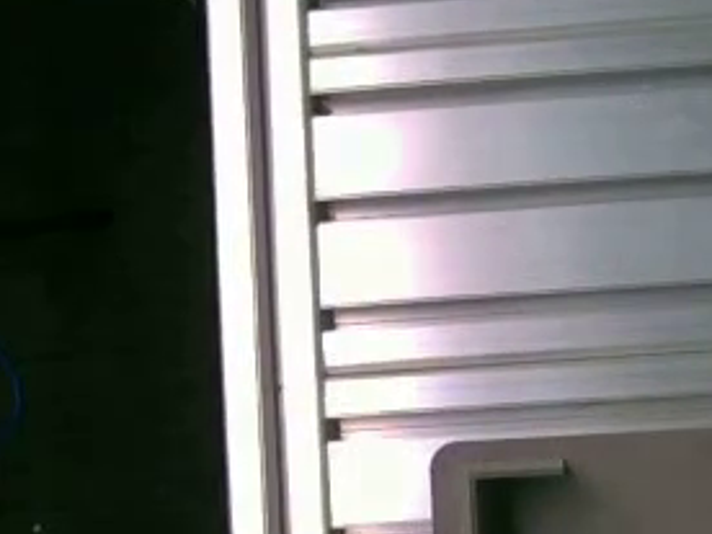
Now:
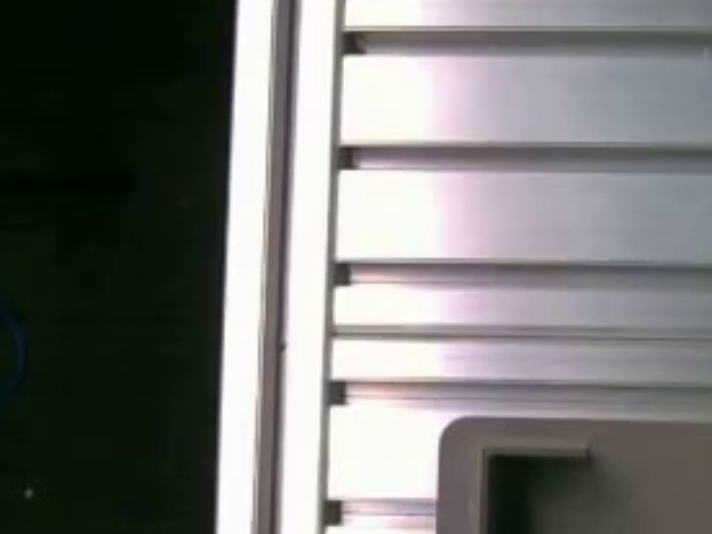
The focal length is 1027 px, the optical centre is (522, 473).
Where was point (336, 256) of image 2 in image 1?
[321, 303]
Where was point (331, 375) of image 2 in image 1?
[326, 413]
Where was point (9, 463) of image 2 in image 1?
[16, 500]
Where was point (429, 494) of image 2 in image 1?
[425, 515]
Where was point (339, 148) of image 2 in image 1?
[315, 203]
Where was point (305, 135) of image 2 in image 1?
[283, 194]
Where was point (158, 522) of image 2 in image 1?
out of view
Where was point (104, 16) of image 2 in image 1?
[71, 56]
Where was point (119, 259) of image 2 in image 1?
[107, 293]
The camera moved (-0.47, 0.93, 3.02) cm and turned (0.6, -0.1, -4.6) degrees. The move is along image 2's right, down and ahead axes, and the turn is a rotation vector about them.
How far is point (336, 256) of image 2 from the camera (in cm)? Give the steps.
Match in image 1: (321, 303)
Lens distortion: small
Without the rotation = (321, 303) rotated by (-0.6, 0.1, 4.6) degrees = (337, 299)
Shift in y = 299 − 256 = 43 px
Pixels from centre = 299 − 473 = -174 px
Depth = (focal length × move down − pixels from centre × move ahead) ÷ shift = (1027 × 0.93 − (-174) × 3.02) ÷ 43 = (955.11 − (-525.48)) ÷ 43 = 1480.59 ÷ 43 = 34.4 cm
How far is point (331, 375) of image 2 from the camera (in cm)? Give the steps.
Match in image 1: (326, 413)
Lens distortion: small
Without the rotation = (326, 413) rotated by (-0.6, 0.1, 4.6) degrees = (333, 408)
Shift in y = 408 − 375 = 33 px
Pixels from centre = 408 − 473 = -65 px
Depth = (focal length × move down − pixels from centre × move ahead) ÷ shift = (1027 × 0.93 − (-65) × 3.02) ÷ 33 = (955.11 − (-196.3)) ÷ 33 = 1151.41 ÷ 33 = 34.9 cm
